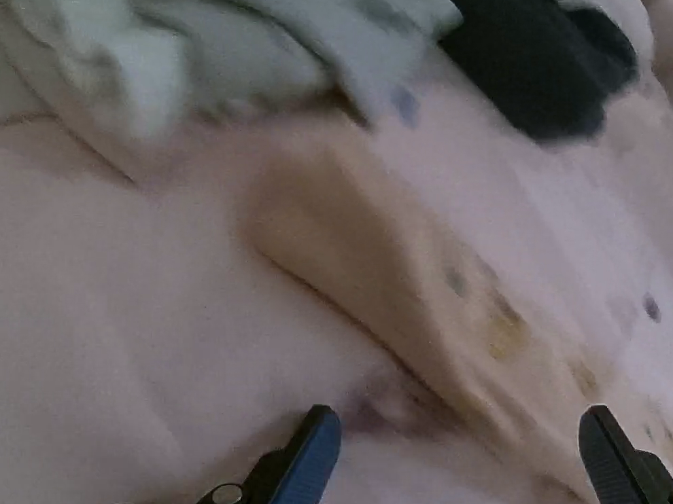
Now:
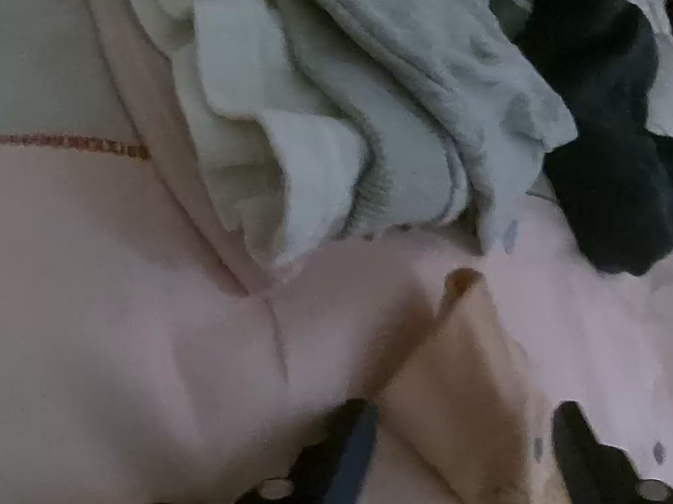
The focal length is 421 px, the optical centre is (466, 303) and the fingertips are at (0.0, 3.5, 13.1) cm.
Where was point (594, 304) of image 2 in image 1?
[540, 174]
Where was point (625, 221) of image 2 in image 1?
[548, 86]
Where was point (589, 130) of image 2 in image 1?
[480, 8]
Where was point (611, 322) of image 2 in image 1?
[567, 190]
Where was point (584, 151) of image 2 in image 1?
[482, 29]
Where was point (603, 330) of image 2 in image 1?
[557, 198]
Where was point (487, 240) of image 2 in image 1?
[371, 112]
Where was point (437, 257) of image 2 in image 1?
[312, 135]
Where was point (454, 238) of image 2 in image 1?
[332, 117]
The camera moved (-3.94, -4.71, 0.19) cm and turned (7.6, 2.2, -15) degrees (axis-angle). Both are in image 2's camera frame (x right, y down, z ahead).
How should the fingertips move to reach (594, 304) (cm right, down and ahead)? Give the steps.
In image 1: (540, 174)
Lens distortion: too large to triangulate
Depth by eye ≈ 32.8 cm
Right of the camera ≈ 10.3 cm
Down from the camera ≈ 0.1 cm
From the fingertips = (right, down, depth) − fingertips = (10.3, 0.1, 32.8) − (0.0, 3.5, 13.1) = (10.3, -3.4, 19.7) cm
Between the fingers? no
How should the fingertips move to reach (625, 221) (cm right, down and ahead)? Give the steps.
In image 1: (548, 86)
Lens distortion: too large to triangulate
Depth by eye ≈ 33.4 cm
Right of the camera ≈ 13.4 cm
Down from the camera ≈ -7.0 cm
From the fingertips = (right, down, depth) − fingertips = (13.4, -7.0, 33.4) − (0.0, 3.5, 13.1) = (13.4, -10.5, 20.3) cm
Between the fingers? no
